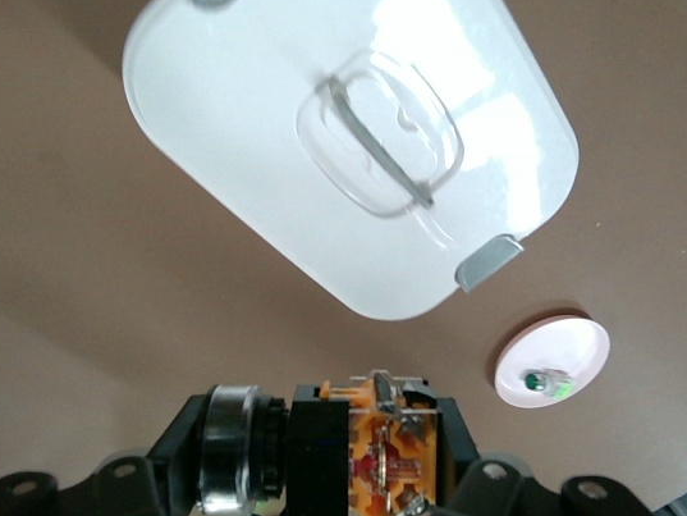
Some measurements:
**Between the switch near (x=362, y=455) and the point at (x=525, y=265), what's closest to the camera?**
the switch near (x=362, y=455)

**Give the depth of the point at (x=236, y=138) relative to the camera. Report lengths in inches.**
13.4 in

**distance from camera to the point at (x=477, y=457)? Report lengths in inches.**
4.7 in

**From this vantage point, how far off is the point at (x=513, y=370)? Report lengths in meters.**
0.751 m

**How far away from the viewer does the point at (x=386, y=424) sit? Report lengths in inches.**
5.3 in

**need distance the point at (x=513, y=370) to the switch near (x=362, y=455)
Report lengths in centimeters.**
67.7 cm

